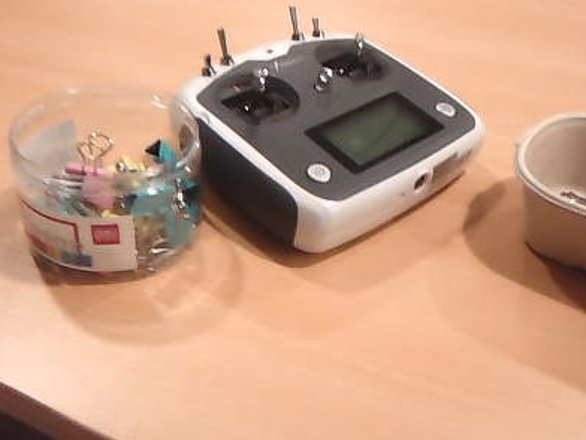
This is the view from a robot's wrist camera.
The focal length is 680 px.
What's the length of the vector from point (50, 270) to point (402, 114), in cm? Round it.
approximately 23 cm
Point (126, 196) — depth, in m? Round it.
approximately 0.34 m
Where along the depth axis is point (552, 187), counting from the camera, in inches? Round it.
approximately 17 in
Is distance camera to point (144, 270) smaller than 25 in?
yes
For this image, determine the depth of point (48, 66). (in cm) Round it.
approximately 53 cm
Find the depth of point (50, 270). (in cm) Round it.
approximately 36 cm
